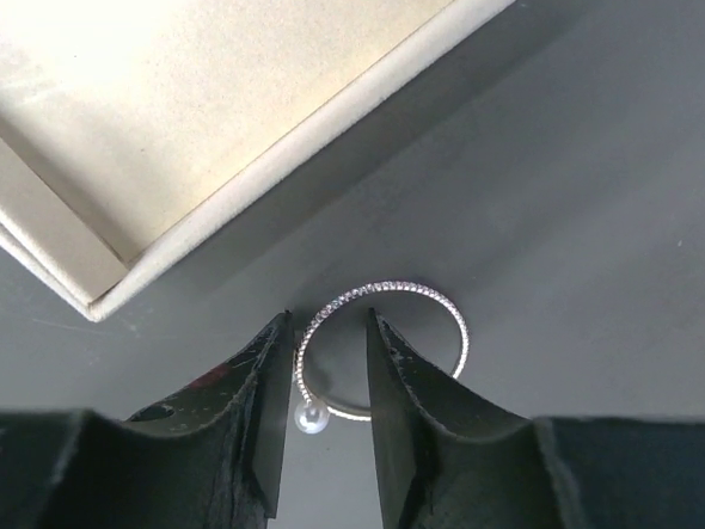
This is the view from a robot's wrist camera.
farthest of point (x=651, y=377) and point (x=667, y=97): Point (x=651, y=377).
farthest of point (x=374, y=480) and point (x=626, y=148): Point (x=374, y=480).
farthest of point (x=233, y=288) and point (x=316, y=91): Point (x=233, y=288).
point (x=654, y=90) → point (x=233, y=288) length: 129 mm.
